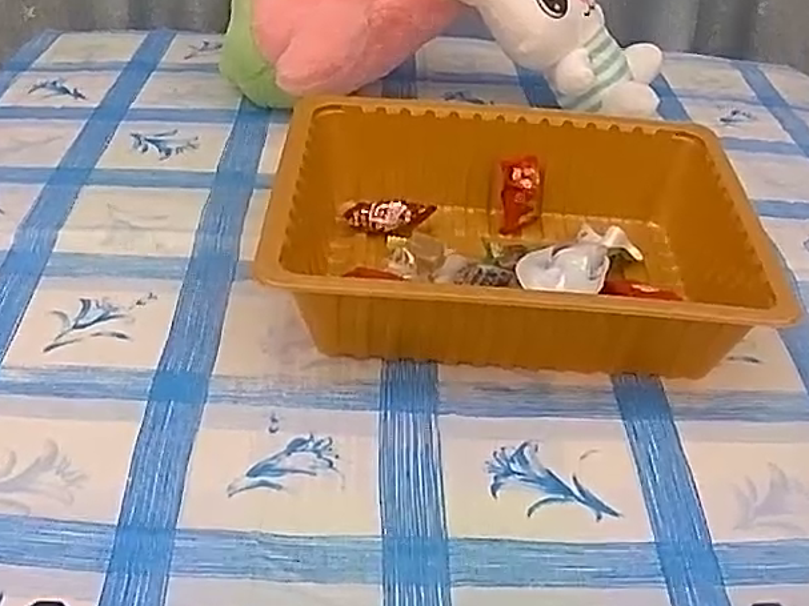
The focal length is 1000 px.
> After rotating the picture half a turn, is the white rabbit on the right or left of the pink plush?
left
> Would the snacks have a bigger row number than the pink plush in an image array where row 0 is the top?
yes
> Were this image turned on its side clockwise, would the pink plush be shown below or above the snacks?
above
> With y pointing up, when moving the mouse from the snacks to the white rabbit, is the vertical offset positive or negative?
positive
